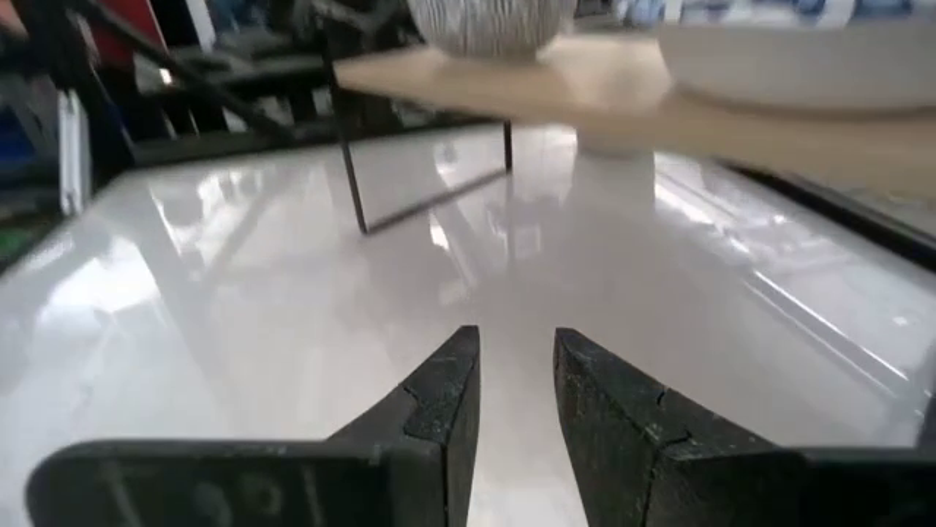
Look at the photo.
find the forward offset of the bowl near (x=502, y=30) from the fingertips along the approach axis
approx. 25.1 cm
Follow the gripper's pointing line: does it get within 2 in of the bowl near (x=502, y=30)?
nope
